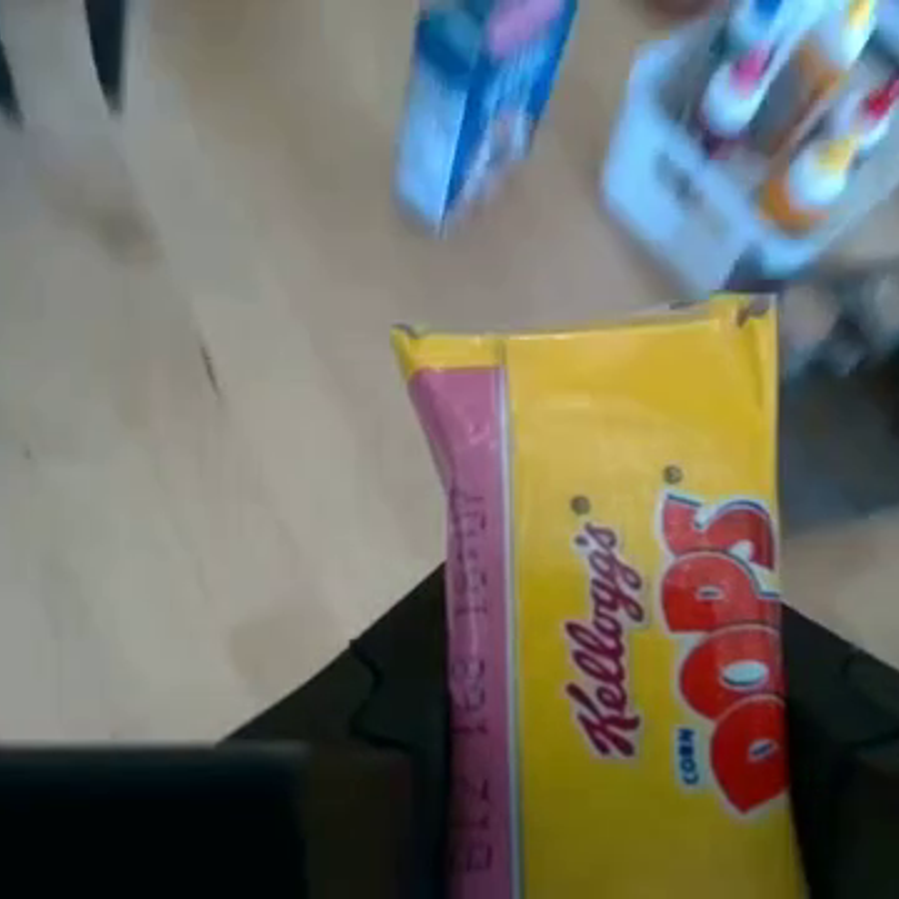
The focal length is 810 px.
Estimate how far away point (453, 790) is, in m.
0.069
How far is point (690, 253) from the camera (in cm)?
45.7
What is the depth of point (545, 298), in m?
0.451
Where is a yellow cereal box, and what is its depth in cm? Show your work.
Location: (623, 588)
Opposite edges: (448, 614), (777, 596)
Apparent size = √((777 - 448)² + (614 - 596)²) = 329 px
Actual size ≈ 2.9 cm
Depth = focal length × actual size / apparent size = 810 × 2.9 / 329 = 7.1 cm
